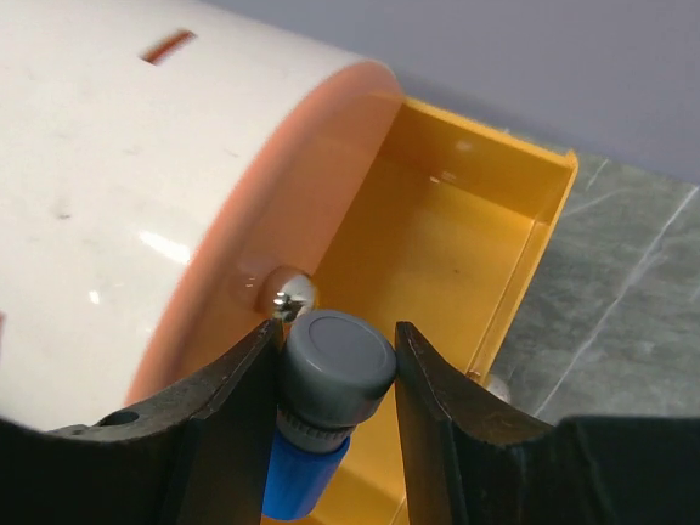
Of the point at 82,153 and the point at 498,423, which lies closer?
the point at 498,423

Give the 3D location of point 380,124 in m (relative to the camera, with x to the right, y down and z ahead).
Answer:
(0.013, -0.060, 0.208)

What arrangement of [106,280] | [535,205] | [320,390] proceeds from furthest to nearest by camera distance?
[535,205] > [106,280] > [320,390]

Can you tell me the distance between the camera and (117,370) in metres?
0.137

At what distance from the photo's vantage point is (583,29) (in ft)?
0.912

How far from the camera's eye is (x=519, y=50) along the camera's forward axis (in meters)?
0.317

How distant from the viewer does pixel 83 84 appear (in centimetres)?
15.8

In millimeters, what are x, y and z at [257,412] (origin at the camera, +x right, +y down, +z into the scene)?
(-21, 33, 105)

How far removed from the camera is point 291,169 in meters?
0.151

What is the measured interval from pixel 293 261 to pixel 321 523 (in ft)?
0.542

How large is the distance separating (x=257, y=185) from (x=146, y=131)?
0.133ft

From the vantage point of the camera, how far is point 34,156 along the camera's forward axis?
152 mm

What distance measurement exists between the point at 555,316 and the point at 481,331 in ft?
0.394

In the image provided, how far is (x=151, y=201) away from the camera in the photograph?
141mm

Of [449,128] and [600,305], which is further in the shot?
[600,305]

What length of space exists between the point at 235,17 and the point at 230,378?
5.97 inches

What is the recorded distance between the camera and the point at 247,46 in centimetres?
16.7

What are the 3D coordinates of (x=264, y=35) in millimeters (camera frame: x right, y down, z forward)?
(-31, -83, 176)

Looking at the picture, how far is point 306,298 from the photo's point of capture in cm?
17.2

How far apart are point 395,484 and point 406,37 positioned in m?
0.303

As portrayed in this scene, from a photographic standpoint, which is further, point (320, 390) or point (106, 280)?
point (106, 280)

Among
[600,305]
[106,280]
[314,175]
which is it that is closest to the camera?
[106,280]

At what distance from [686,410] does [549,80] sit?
25.3 centimetres
